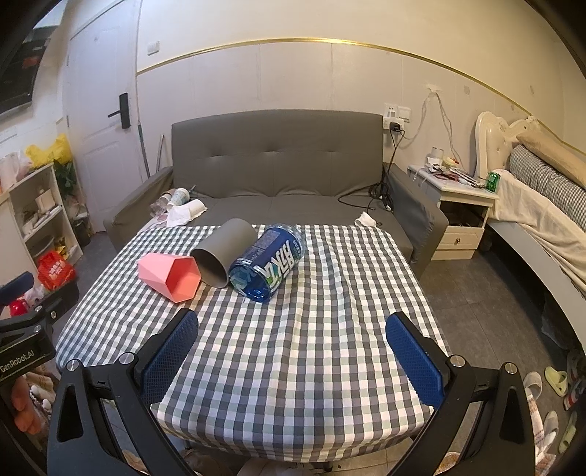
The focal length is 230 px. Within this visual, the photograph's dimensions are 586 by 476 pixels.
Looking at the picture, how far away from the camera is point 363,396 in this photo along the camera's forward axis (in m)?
0.182

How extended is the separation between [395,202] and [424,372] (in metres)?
1.017

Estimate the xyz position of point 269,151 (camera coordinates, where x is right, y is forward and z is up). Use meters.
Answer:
(-0.120, 1.055, 0.473)

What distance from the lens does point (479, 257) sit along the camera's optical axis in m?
1.129

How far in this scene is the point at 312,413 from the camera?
17.1 cm

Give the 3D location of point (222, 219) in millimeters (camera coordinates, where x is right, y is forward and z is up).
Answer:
(-305, 934, 116)

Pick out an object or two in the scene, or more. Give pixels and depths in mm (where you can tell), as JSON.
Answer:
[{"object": "grey cylindrical cup", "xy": [223, 256], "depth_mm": 289}, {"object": "grey sofa", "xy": [278, 161], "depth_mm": 1073}, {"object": "nightstand", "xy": [461, 216], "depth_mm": 1154}, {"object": "blue transparent cup", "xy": [269, 262]}, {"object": "checked tablecloth", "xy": [293, 347], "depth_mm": 236}, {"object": "pink faceted cup", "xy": [169, 276], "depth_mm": 257}]

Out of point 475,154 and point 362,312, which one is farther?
point 475,154

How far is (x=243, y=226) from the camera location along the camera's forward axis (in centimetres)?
34.4

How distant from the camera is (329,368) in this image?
21.4cm

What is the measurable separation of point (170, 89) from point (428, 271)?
1792 mm

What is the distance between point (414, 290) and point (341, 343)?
0.149 m

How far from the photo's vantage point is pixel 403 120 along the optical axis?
1.010m

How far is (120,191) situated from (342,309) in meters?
1.753

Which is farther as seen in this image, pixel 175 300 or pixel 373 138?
pixel 373 138

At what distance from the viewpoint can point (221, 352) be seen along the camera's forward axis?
0.228m

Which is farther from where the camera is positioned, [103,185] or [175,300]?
[103,185]

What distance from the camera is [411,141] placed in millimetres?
1097
